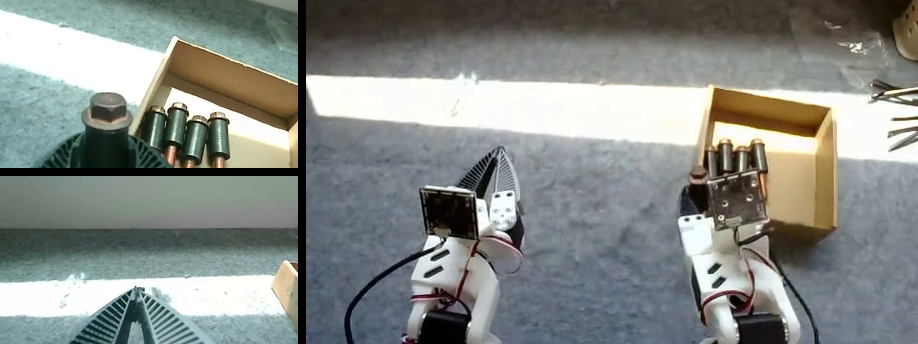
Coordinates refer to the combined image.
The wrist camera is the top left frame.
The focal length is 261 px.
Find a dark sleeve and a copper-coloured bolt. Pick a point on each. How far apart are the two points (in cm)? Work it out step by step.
Dark sleeve: at (103, 166), depth ≈ 11.1 cm
Copper-coloured bolt: at (107, 108), depth ≈ 10.3 cm
Difference in the image plane ≈ 2.5 cm
Depth difference = 11.1 - 10.3 = 0.8 cm
Straight-line distance = √(difference in the image plane² + depth difference²) = √(2.5² + 0.8²) = 2.6 cm
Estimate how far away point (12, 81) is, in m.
0.258
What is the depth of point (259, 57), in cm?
33.9
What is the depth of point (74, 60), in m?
0.287
